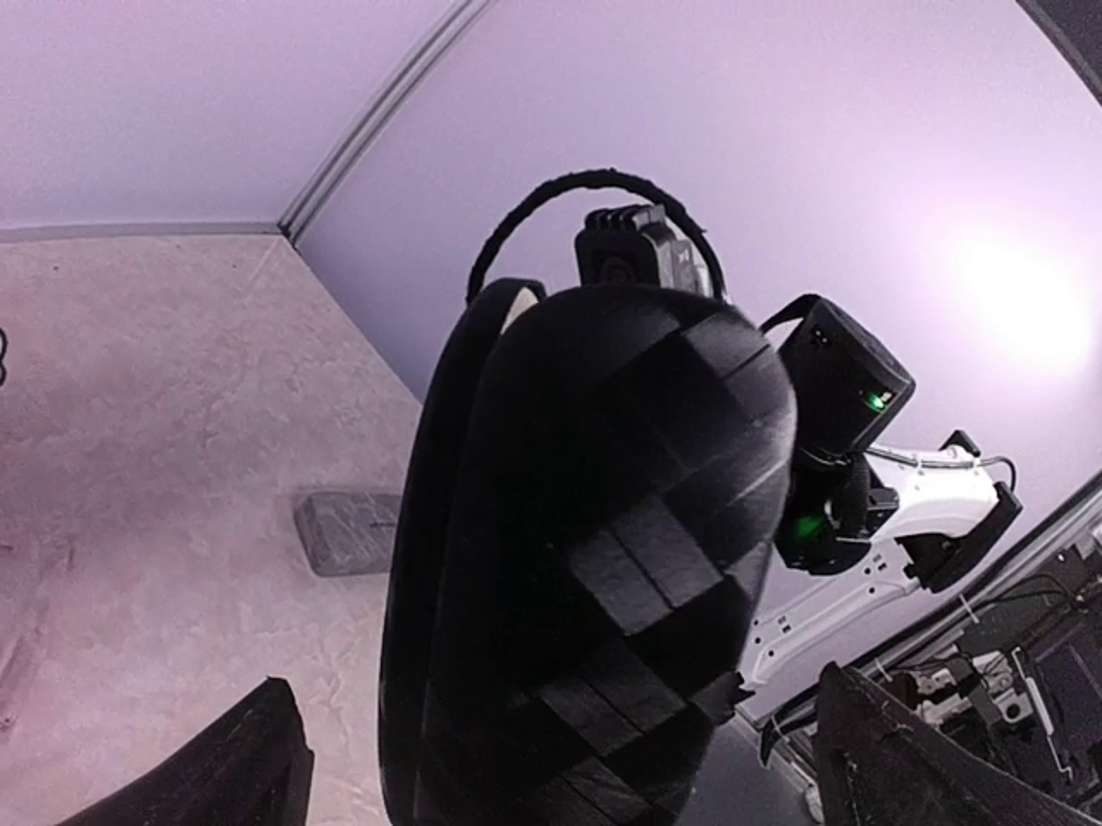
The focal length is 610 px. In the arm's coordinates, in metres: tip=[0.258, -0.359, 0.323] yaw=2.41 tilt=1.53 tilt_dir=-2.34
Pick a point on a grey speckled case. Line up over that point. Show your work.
Grey speckled case: at (346, 525)
Where the gripper would land: (560, 714)
Offset right in the picture ~ 0.022 m (as if seen from straight overhead; perspective puts the point's pixel left of the landing spot)
Offset up in the picture ~ 0.313 m
Picture right, in the arm's axes = (cos(yaw), sin(yaw)) = (cos(2.41), sin(2.41)) = (-0.744, 0.668)
Picture up, in the arm's axes = (-sin(yaw), cos(yaw)) = (-0.668, -0.744)
Move = offset right * picture right + offset up * picture up = 0.022 * (-0.744, 0.668) + 0.313 * (-0.668, -0.744) = (-0.225, -0.218) m
Target = tip + move = (0.258, -0.359) + (-0.225, -0.218) = (0.033, -0.577) m
Distance to move = sqrt((-0.225)**2 + (-0.218)**2) = 0.313 m
Lined up before moving (within 0.02 m)? 0.313 >= 0.02, so no
